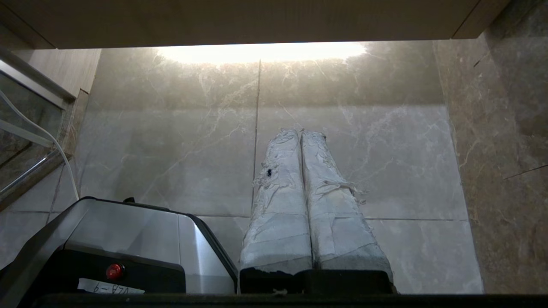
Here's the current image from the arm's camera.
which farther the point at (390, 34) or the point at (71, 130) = point at (71, 130)
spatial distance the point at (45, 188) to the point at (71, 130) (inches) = 7.2
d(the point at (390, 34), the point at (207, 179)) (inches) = 23.7
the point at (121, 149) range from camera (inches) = 32.9
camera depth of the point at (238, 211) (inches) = 29.8
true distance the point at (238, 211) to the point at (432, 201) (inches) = 20.4
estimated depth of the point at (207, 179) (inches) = 31.1
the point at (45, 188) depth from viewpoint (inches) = 31.4
